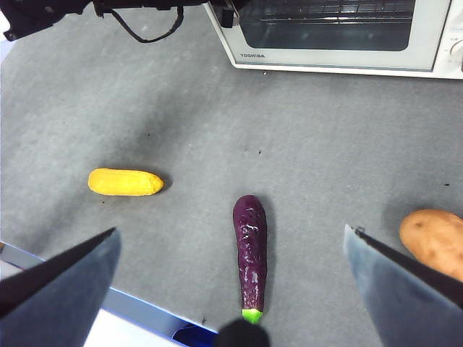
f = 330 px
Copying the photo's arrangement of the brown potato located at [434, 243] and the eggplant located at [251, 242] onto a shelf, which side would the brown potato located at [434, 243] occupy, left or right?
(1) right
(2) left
(1)
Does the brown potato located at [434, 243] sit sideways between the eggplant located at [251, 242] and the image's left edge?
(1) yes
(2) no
(2)
